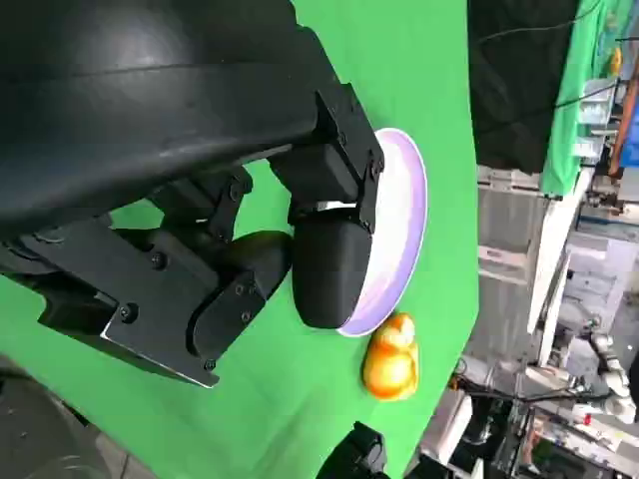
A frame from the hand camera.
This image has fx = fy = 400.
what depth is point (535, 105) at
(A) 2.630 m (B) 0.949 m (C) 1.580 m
B
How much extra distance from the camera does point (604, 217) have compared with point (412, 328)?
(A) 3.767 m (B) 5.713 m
B
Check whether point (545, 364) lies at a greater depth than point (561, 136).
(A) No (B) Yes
B
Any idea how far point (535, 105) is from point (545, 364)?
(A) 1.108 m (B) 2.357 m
B
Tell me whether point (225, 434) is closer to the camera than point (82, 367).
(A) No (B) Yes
A
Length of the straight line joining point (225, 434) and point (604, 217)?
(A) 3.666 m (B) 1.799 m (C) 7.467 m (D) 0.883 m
C
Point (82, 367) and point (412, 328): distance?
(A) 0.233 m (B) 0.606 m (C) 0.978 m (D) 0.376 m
D
